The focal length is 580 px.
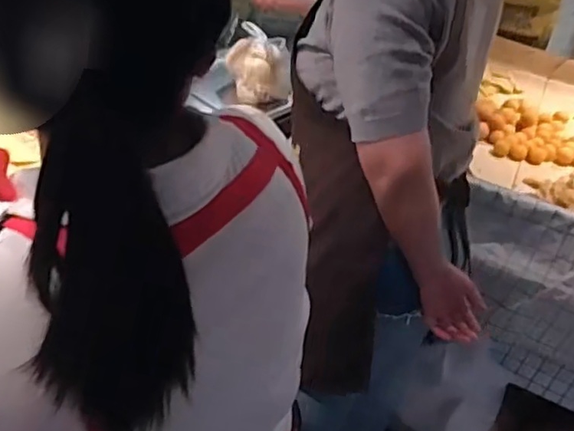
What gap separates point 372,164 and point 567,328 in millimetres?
698

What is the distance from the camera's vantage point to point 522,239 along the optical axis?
1.211 metres

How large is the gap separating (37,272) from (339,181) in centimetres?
62.8

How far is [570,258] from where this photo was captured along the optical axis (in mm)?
1188

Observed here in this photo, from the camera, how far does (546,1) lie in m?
1.753

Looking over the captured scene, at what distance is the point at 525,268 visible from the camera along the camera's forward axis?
1205 mm

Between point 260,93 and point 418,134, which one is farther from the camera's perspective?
point 260,93

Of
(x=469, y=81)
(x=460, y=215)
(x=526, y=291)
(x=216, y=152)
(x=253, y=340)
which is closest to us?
(x=216, y=152)

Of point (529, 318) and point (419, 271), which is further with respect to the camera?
point (529, 318)

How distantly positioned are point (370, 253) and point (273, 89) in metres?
0.476

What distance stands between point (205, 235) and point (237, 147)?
8.9 centimetres

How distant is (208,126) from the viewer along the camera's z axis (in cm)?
44.5

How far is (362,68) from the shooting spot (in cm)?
74.0

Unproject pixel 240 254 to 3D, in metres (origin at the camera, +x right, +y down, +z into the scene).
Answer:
(-0.038, 0.032, 0.462)

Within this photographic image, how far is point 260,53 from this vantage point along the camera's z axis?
116.8 cm

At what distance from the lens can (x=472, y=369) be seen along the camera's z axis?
1332 mm

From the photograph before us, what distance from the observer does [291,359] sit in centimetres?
58.8

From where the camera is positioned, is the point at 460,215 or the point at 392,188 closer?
the point at 392,188

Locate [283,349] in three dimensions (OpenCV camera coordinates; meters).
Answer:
(-0.004, 0.132, 0.560)

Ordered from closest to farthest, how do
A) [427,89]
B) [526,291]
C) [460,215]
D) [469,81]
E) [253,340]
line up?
[253,340] < [427,89] < [469,81] < [460,215] < [526,291]

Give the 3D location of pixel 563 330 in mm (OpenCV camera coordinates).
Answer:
(569, 243, 1224)

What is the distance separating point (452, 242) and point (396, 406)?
0.509 meters

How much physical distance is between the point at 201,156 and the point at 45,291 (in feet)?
0.484
